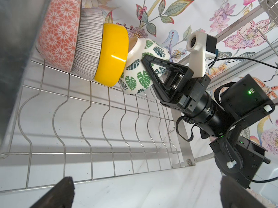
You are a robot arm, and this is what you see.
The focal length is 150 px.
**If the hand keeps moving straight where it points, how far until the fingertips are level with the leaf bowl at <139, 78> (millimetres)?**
183 mm

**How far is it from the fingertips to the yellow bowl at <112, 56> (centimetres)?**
19.4 cm

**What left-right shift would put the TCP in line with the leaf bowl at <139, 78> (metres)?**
Left: 0.014 m

